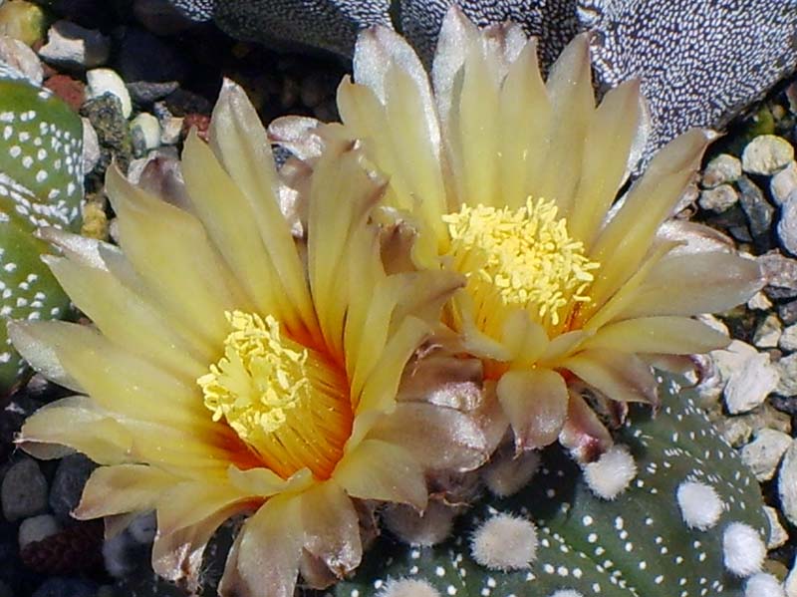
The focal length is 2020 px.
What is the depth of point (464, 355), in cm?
18.5
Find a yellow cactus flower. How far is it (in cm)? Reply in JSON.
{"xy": [537, 215], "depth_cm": 19.4}
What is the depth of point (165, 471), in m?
0.179
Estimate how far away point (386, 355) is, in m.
0.176
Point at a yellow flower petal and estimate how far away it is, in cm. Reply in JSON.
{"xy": [257, 186], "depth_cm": 18.9}
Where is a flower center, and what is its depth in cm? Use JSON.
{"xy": [280, 397], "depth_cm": 18.8}
